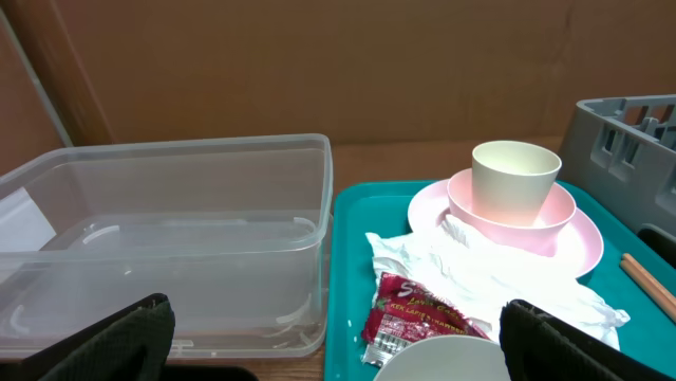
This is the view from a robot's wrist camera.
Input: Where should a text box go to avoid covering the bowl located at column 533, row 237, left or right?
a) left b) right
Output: a) left
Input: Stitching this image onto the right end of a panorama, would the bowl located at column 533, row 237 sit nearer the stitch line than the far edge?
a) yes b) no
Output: b) no
